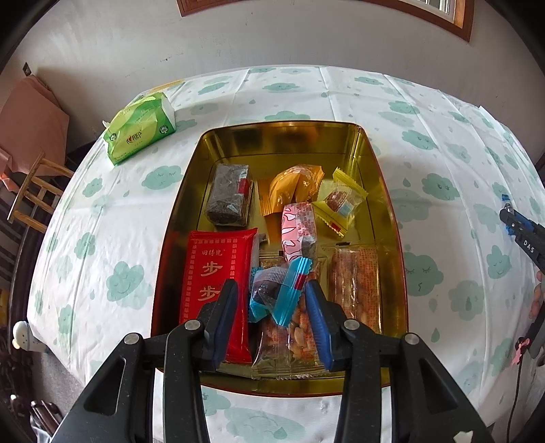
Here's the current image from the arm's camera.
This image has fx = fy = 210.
The tin seen at (388,204) is less than 7 centimetres from camera, true?
No.
what depth is pixel (155,267) at
Tell me briefly.
19.8 centimetres or so.
How much distance separates the camera from pixel (167,262)? Answer in a sentence.
The depth is 15.0 centimetres.
I'd like to know which is nearer the camera: pixel (103,283) or pixel (390,288). Answer in a sentence.
Pixel (390,288) is in front.
